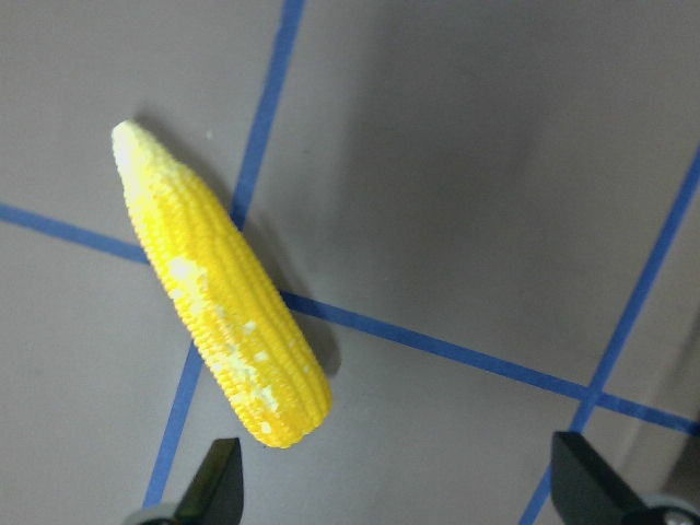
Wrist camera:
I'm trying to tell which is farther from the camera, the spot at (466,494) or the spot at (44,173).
The spot at (466,494).

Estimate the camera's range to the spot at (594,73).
27.6 centimeters.

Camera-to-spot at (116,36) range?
25.9 centimeters.

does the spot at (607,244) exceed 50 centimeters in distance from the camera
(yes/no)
No.

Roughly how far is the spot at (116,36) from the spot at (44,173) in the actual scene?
8.3 centimeters.

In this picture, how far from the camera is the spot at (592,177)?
29.0 centimeters.

